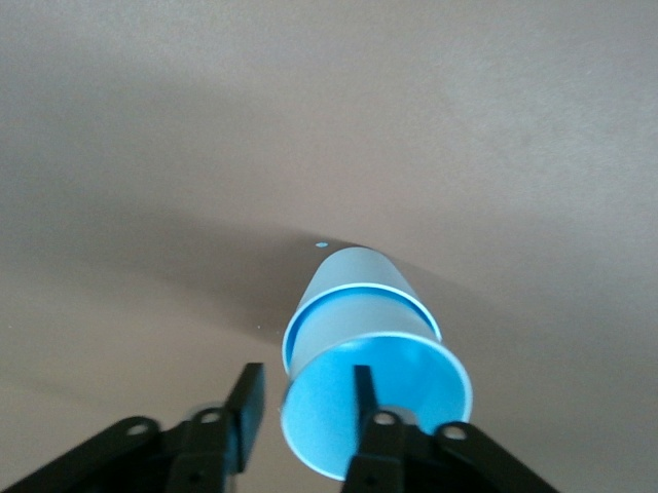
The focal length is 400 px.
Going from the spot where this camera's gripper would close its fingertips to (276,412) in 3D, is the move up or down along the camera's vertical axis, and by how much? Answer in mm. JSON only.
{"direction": "down", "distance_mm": 62}

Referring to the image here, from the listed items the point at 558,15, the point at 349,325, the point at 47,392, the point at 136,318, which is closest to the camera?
the point at 349,325

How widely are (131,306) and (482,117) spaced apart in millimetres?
260

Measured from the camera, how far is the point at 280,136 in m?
0.236

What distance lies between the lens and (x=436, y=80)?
22.3 cm

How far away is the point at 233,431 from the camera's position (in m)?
0.120

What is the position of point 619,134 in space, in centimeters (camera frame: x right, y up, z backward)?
(16.7, 6.8, -22.9)

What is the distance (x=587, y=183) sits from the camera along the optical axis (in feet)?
0.784

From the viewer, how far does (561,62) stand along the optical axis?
218mm

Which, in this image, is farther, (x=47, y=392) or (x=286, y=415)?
(x=47, y=392)

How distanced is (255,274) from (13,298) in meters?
0.174

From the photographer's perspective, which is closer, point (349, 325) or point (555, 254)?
point (349, 325)

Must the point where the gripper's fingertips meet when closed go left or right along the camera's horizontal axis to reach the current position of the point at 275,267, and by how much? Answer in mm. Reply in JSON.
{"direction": "left", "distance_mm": 27}

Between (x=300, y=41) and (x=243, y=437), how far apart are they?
19.8 cm

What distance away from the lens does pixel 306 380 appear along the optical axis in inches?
7.41

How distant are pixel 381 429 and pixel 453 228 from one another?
166 mm

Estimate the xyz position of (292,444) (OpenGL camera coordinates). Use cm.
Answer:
(-1.6, -7.7, -15.7)

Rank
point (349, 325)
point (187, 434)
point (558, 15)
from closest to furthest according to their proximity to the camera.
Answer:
point (187, 434) < point (349, 325) < point (558, 15)

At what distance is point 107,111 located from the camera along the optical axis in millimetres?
234

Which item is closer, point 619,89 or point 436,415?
point 436,415

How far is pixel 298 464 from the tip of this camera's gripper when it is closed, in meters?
0.193

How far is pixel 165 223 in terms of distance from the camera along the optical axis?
256mm

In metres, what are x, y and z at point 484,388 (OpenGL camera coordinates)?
(0.112, -0.101, -0.291)

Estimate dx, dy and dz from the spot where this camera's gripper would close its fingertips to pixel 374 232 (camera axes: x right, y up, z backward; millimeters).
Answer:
(37, 74, -89)

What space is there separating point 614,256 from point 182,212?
0.278 m

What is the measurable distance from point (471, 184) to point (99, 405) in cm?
31.7

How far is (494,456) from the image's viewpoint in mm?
100
